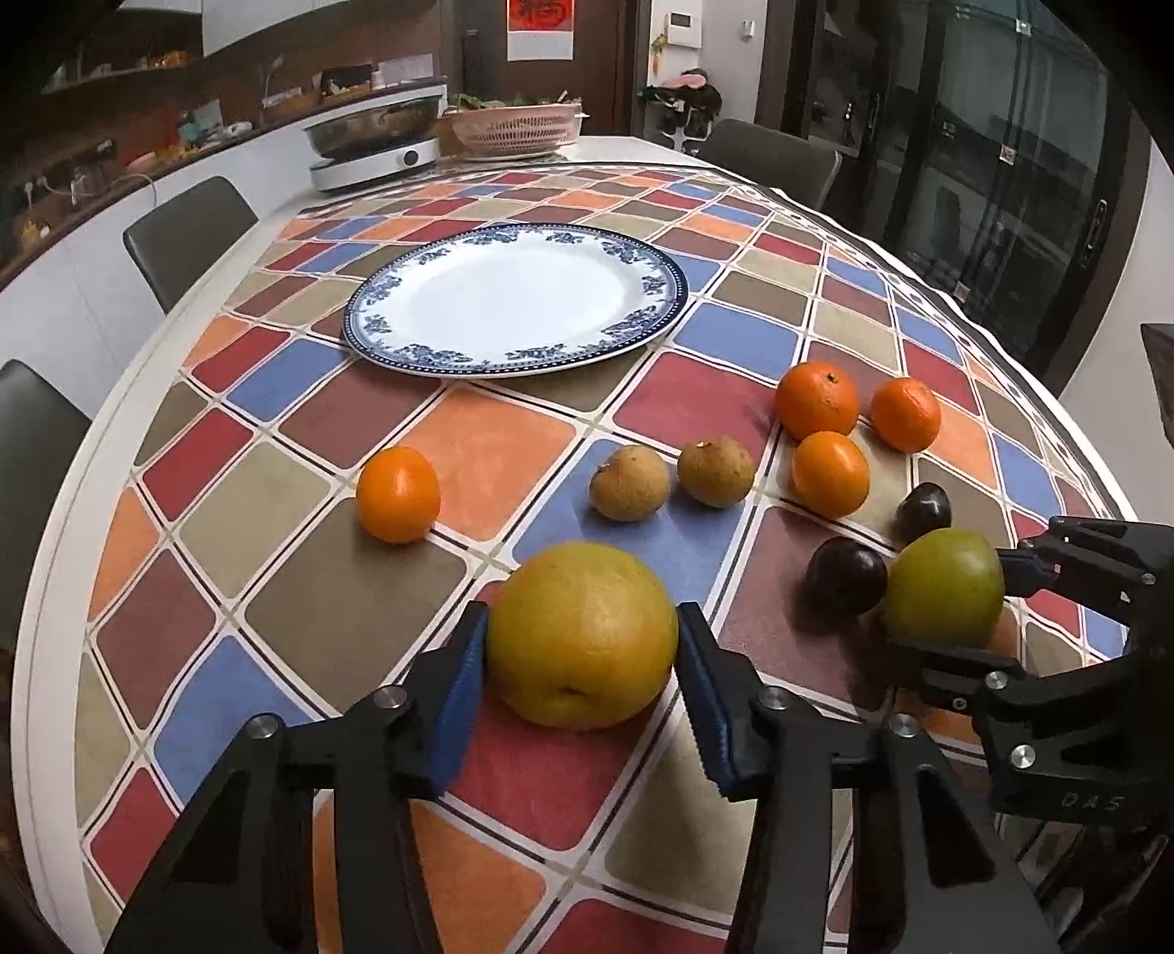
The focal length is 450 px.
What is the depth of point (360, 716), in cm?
6.9
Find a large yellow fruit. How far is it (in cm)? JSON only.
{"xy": [580, 647], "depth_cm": 9.2}
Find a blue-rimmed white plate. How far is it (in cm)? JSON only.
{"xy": [495, 299], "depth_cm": 26.0}
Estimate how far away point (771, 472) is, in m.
0.18
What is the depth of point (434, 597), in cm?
14.3
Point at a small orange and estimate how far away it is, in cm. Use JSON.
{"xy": [397, 494], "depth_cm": 13.9}
